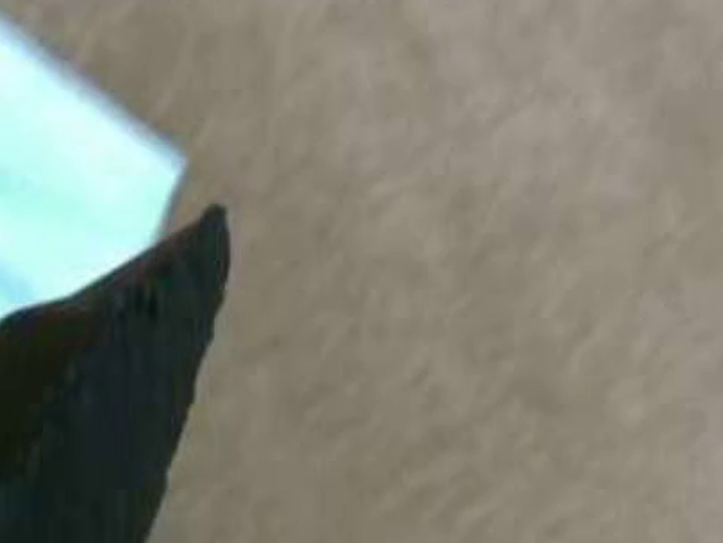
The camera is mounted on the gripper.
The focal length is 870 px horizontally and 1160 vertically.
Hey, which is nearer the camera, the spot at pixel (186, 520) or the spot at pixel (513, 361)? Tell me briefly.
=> That would be the spot at pixel (186, 520).
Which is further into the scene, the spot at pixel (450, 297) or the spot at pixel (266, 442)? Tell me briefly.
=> Farther: the spot at pixel (450, 297)
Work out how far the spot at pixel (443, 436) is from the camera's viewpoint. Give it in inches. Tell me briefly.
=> Looks like 9.9 inches.
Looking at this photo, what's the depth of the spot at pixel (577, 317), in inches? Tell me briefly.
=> 11.7 inches, roughly.
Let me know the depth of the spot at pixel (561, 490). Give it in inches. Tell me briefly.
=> Roughly 10.2 inches from the viewpoint.
